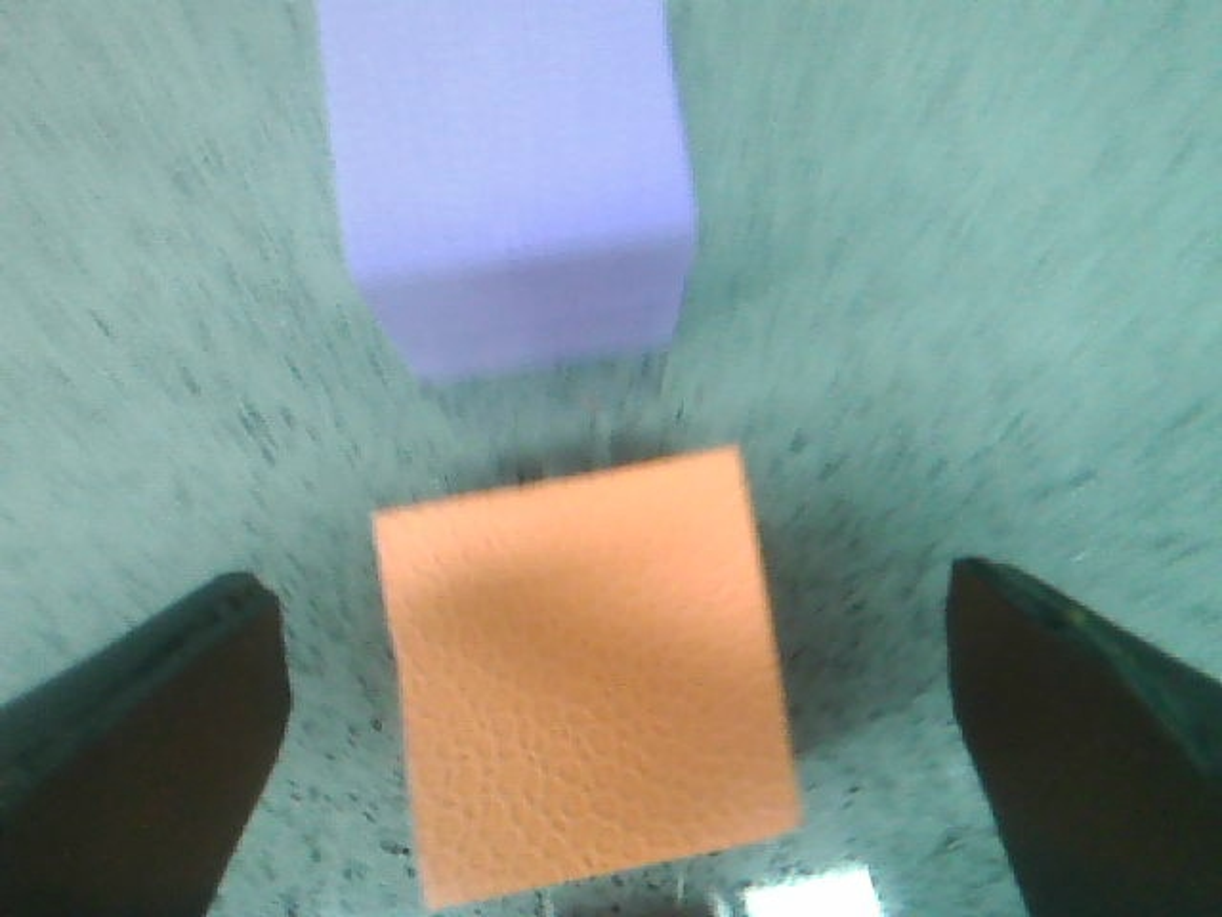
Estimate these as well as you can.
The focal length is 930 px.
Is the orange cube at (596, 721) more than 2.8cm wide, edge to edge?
Yes

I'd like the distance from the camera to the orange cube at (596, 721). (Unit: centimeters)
14.2cm

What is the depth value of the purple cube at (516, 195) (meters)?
0.163m

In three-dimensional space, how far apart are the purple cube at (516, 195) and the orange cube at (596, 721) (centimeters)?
8.8cm

